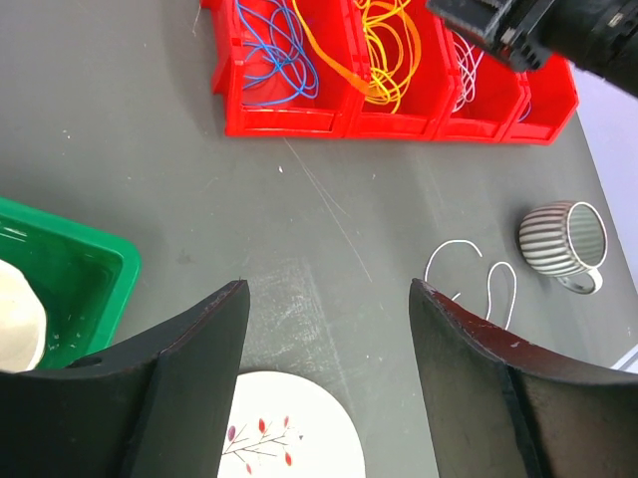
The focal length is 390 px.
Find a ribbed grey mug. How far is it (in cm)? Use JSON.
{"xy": [563, 234], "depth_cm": 47.6}
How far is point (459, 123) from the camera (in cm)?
45.4
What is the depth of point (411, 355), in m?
0.427
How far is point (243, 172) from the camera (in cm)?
37.3
